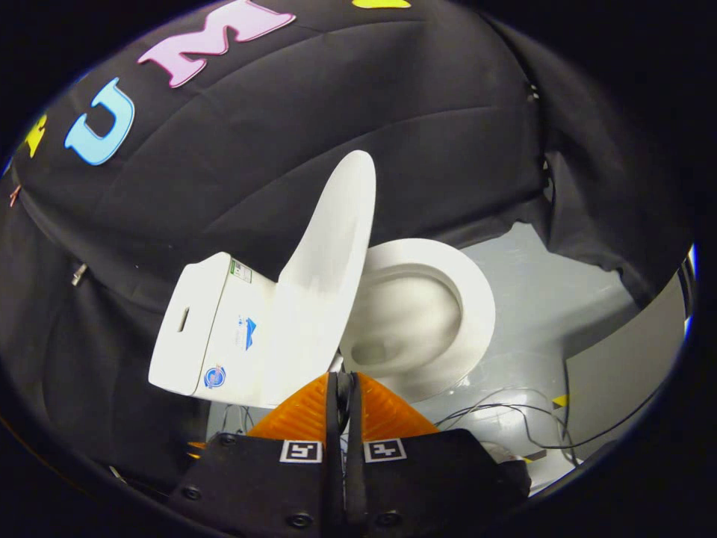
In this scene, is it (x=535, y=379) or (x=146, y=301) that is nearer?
(x=535, y=379)

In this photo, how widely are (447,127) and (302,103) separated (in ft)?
1.275

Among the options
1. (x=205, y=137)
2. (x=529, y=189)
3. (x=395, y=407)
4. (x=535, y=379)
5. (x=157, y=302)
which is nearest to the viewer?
(x=395, y=407)

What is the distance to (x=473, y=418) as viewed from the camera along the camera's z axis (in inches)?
22.98

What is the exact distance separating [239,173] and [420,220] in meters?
0.607

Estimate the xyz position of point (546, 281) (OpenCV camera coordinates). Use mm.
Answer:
(742, 44, 754)

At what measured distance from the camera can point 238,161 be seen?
0.530m

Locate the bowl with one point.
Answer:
(426, 314)

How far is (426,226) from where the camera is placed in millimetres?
855

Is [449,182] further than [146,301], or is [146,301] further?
[146,301]

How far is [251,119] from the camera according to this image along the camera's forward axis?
44.3 cm

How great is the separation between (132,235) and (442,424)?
1.327 meters

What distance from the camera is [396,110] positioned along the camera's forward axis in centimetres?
49.1

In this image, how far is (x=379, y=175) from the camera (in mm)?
653

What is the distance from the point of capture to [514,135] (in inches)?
21.83

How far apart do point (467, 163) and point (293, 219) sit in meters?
0.585

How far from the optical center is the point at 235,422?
0.880 meters

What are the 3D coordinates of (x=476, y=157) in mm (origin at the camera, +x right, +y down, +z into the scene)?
(377, -403, 630)
